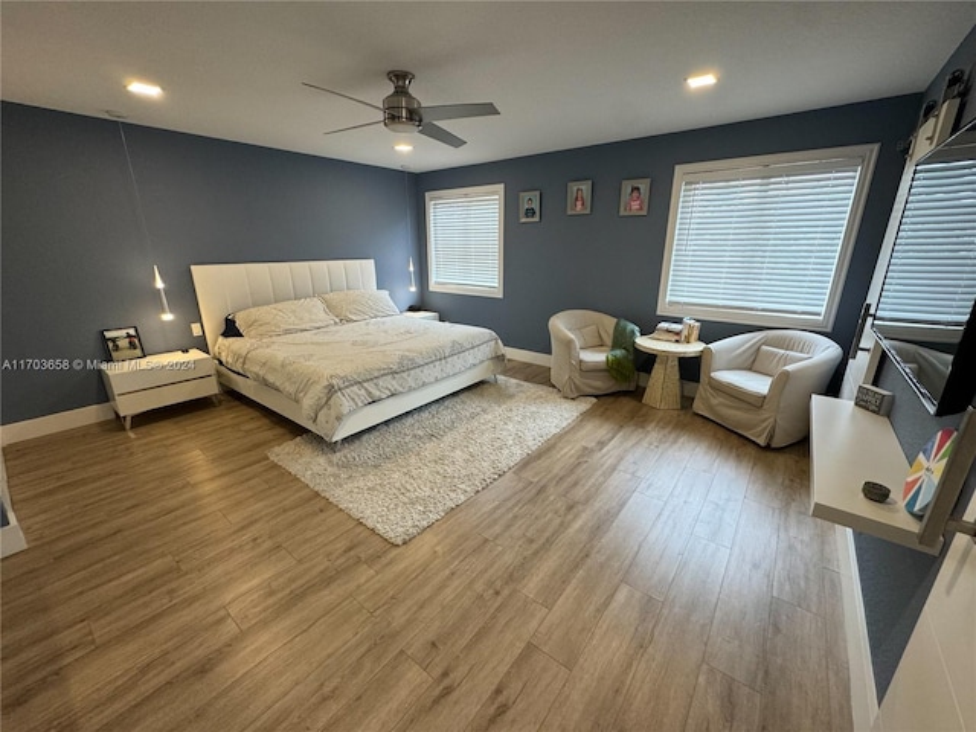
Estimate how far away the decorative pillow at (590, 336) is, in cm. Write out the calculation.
Endpoints: (577, 342), (601, 332)
Real size ≈ 27.6 cm
Size in the image = √((601 - 577)² + (342 - 332)²) = 26 px
Focal length ≈ 380 px
Distance from the camera = focal length · real size / size in the image = 380 · 27.6 / 26 = 403.4 cm
